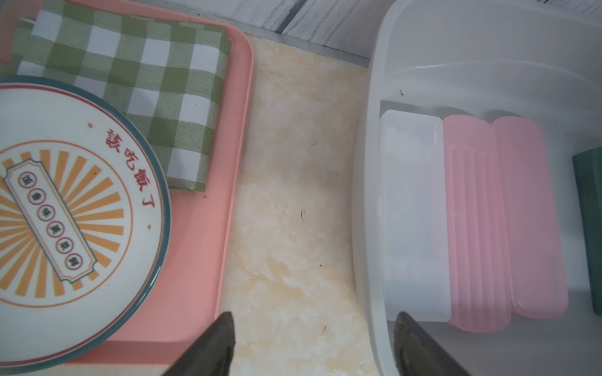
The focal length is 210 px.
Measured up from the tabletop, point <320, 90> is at 0.000 metres.
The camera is 0.216 metres above the tabletop.
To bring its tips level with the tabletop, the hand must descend 0.114 metres.
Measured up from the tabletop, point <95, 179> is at 0.021 metres.
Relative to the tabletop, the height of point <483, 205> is 0.023 metres.
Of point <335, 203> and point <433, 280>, point <335, 203> is lower.
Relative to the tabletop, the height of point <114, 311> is 0.020 metres.
